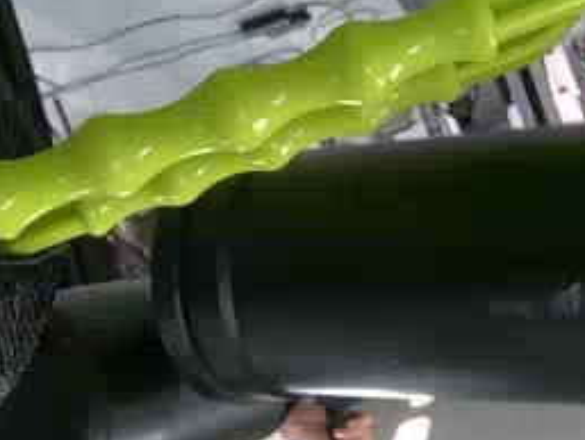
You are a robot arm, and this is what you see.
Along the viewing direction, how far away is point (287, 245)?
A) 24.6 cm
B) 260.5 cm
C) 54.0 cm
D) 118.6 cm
A
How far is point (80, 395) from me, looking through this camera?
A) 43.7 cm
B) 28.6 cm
B
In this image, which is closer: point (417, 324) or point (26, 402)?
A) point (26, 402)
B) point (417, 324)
B
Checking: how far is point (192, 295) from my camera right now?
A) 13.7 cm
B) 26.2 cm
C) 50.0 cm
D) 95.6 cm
B
